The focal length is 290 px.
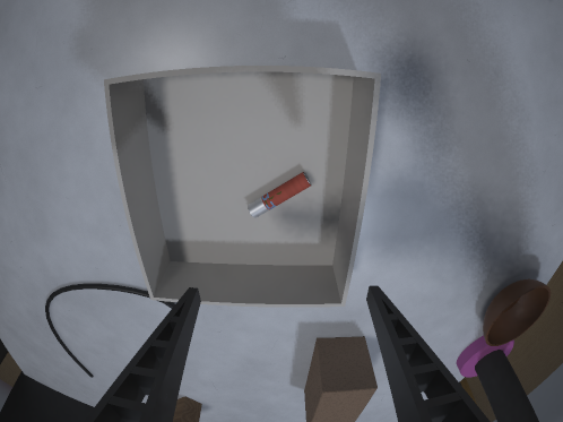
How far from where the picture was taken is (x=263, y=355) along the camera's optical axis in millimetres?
289

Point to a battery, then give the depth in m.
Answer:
(279, 195), 0.186 m

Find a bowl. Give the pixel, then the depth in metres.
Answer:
(517, 312), 0.262 metres

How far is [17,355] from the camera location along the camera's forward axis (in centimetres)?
35.1

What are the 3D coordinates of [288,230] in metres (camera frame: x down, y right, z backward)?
(0.014, 0.005, -0.210)

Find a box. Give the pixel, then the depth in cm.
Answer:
(338, 382), 22.6 cm

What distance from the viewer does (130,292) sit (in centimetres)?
23.8

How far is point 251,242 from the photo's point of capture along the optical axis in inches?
8.46

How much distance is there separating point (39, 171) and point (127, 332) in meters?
0.195

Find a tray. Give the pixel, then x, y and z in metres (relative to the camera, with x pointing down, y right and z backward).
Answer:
[235,160], at (-0.033, -0.030, -0.185)

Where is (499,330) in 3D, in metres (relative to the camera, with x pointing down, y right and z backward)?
(0.146, 0.265, -0.265)

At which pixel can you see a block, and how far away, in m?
(187, 414), 0.324 m

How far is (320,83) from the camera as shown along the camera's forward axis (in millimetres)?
162

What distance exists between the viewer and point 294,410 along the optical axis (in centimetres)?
36.2

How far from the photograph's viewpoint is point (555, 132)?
17.1cm

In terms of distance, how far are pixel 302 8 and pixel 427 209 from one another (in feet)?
0.551

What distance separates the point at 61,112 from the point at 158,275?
0.476 feet

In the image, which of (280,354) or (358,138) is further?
(280,354)

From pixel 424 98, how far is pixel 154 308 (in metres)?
0.290

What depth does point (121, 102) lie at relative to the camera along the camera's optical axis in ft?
0.445

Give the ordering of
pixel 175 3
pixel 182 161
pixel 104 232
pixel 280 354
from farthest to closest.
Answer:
1. pixel 280 354
2. pixel 104 232
3. pixel 182 161
4. pixel 175 3

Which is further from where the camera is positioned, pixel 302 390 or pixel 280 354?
pixel 302 390
